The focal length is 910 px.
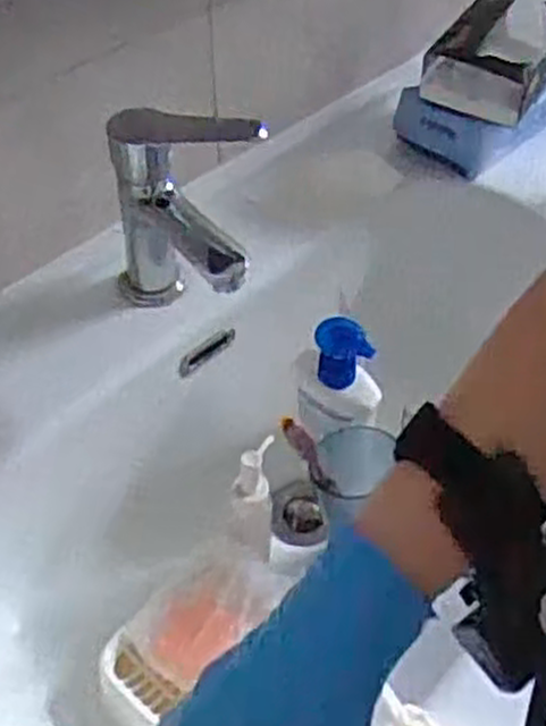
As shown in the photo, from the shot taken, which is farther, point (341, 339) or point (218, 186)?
point (218, 186)

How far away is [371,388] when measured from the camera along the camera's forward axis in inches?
28.76

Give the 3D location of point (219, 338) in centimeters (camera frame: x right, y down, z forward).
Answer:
(-4.4, -2.1, 76.8)

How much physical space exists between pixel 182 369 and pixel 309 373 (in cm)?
10.4

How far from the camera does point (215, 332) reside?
0.766 meters

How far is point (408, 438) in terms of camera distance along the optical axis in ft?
1.206

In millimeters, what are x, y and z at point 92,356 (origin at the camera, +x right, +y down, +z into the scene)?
(-144, -7, 743)

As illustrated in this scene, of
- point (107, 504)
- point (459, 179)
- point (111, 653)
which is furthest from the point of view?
point (459, 179)

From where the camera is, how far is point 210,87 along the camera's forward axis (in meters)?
0.773

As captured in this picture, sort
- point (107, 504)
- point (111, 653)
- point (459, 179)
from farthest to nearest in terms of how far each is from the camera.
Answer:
point (459, 179) → point (107, 504) → point (111, 653)

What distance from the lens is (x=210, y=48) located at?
739mm

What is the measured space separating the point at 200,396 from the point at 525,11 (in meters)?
0.449

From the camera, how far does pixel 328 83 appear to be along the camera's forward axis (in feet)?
3.093

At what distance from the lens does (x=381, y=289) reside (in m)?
0.797

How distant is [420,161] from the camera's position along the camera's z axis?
823mm

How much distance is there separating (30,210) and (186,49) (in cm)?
18.1

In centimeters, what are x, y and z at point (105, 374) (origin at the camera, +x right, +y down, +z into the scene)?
(-13.3, 0.8, 74.4)

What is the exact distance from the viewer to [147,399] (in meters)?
0.753

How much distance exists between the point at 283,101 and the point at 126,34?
29.3 centimetres

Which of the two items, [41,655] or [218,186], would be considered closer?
[41,655]

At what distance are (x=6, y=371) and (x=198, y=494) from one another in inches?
7.16

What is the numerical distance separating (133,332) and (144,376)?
0.118ft
